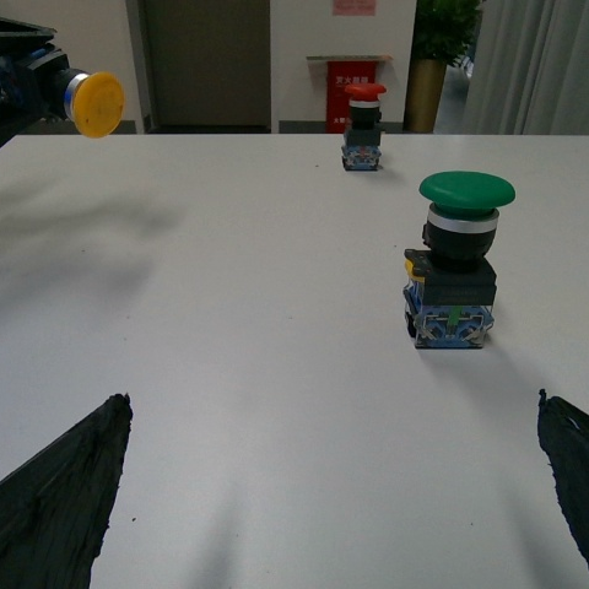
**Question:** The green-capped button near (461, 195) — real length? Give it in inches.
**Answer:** 1.5 inches

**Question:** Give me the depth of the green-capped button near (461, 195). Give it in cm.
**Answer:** 19.6 centimeters

